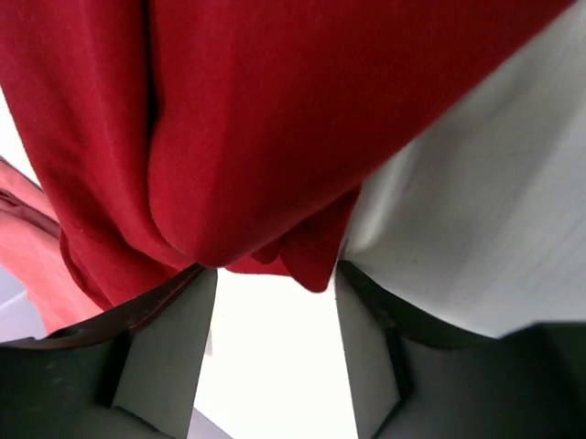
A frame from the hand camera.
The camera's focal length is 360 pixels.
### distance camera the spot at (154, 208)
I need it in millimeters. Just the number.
136

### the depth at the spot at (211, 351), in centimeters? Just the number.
30

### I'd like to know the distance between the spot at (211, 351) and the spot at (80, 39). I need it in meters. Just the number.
0.25

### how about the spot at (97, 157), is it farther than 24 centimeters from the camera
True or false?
false

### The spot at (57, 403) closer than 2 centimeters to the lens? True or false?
false

